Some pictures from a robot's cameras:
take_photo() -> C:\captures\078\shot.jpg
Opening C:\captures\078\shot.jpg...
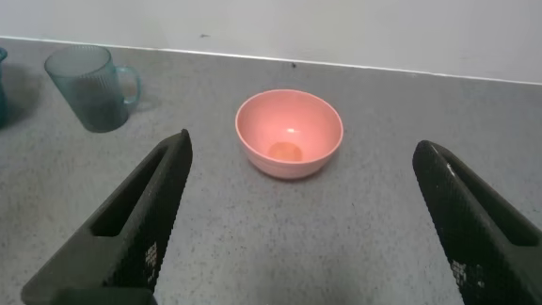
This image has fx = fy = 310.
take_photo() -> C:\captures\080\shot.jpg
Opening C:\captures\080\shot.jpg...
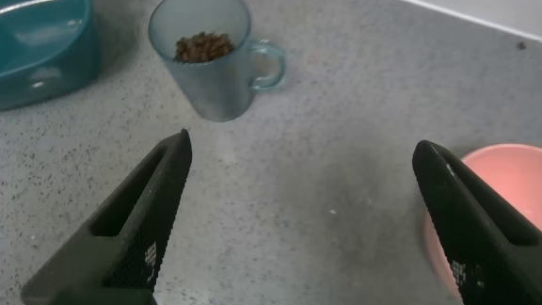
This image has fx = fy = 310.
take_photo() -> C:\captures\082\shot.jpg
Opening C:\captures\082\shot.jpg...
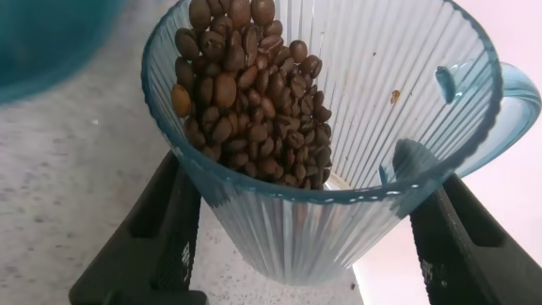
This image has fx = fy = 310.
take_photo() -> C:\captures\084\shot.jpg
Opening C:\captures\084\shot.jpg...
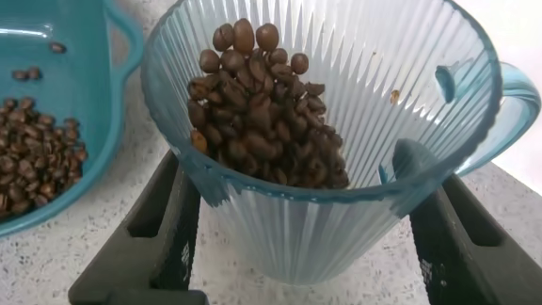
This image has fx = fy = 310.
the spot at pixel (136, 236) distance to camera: 3.1 inches
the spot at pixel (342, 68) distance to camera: 5.3 inches
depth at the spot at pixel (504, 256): 2.8 inches
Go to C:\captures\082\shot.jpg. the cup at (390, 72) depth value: 4.8 inches
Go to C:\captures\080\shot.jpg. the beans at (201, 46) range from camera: 11.8 inches
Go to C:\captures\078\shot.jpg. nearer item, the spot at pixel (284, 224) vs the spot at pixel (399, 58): The spot at pixel (284, 224)
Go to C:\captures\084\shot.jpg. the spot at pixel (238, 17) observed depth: 4.7 inches
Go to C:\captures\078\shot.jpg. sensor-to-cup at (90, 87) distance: 16.9 inches
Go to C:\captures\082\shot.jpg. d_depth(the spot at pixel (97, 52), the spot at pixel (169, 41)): 4.3 inches
